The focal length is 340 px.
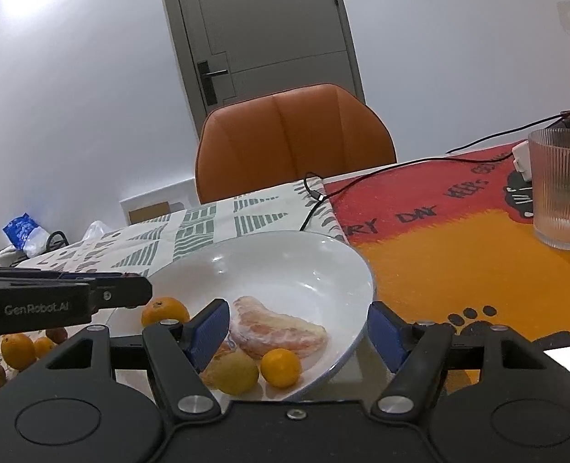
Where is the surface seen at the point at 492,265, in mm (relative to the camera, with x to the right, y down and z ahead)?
(181, 31, 258)

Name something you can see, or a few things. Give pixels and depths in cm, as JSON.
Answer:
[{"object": "mandarin", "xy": [166, 310], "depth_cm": 24.7}, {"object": "duller yellow fruit", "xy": [235, 373], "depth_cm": 18.8}, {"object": "pomelo segment", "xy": [280, 332], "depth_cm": 21.3}, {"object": "small orange kumquat-like fruit", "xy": [281, 367], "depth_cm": 18.6}]

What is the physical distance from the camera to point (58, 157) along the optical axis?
5.294 feet

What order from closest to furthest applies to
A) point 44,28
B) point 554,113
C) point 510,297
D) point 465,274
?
point 510,297 < point 465,274 < point 554,113 < point 44,28

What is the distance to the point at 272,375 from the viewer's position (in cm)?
18.6

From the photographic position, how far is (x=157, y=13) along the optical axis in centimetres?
139.9

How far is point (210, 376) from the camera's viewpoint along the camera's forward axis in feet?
0.635

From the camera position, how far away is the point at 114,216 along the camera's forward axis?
1.779 m

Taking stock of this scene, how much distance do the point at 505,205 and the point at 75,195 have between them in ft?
6.629

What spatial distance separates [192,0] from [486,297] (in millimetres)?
1802

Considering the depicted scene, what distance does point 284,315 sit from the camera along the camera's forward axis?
23.9cm

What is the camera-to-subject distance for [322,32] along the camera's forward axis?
5.001ft

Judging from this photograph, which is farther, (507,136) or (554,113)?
(507,136)

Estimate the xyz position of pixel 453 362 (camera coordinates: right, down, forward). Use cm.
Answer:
(4.6, 3.7, 8.1)

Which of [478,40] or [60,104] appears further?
[60,104]

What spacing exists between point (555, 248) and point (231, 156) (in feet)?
2.221

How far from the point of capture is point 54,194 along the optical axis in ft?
5.539

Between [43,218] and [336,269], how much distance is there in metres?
2.131
